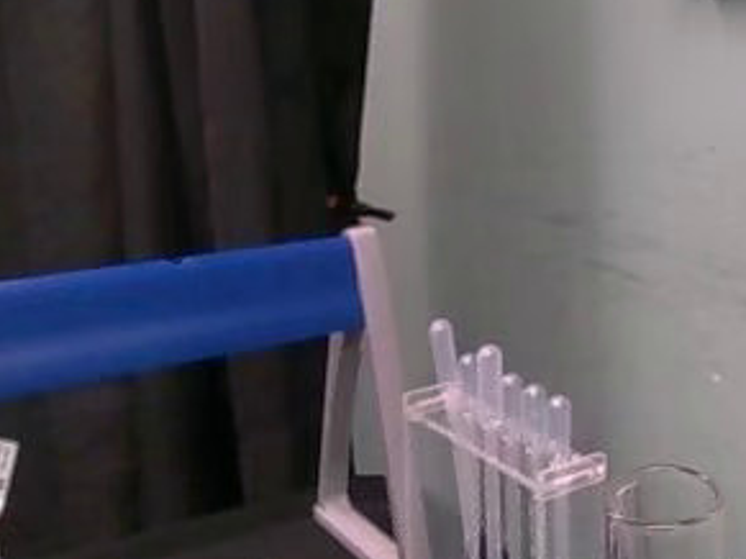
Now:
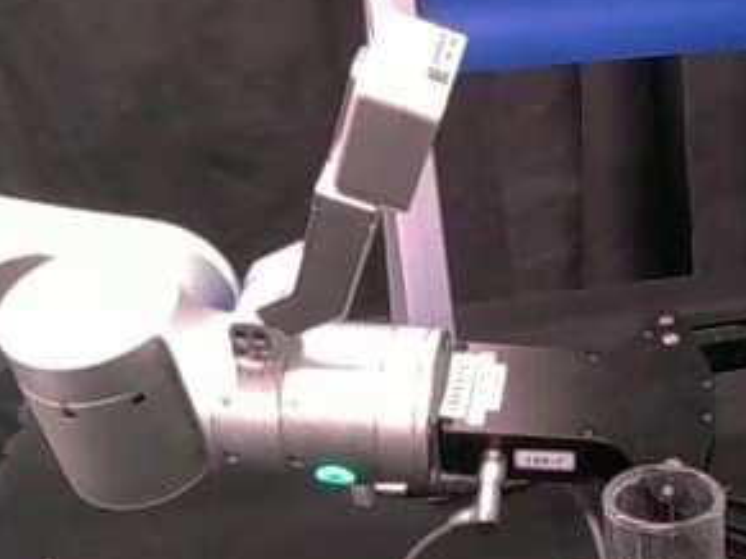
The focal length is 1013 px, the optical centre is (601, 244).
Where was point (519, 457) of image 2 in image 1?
out of view
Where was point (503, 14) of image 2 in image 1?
[47, 344]
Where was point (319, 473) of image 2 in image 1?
out of view
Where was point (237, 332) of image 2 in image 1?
out of view
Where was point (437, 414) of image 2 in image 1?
out of view
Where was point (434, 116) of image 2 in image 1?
out of view
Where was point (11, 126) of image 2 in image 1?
out of view
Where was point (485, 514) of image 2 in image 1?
out of view
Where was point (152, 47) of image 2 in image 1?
out of view
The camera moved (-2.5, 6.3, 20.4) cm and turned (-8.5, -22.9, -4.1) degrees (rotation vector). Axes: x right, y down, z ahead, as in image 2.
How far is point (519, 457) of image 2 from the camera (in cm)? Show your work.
In image 1: out of view, so can't triangulate
Depth ≈ 35.4 cm
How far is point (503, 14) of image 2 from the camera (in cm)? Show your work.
In image 1: (47, 344)
Lens distortion: small
Corrected for the turn = (47, 344) rotated by (8.5, 22.9, 4.1) degrees = (499, 167)
Disparity in y = 167 − 14 = 153 px
Pixels from centre = 167 − 244 = -77 px
Depth = (focal length × move down − pixels from centre × move ahead) / disparity = (1013 × 6.3 − (-77) × 20.4) / 153 = (6381.9 − (-1570.8)) / 153 = 7952.7 / 153 = 52.0 cm
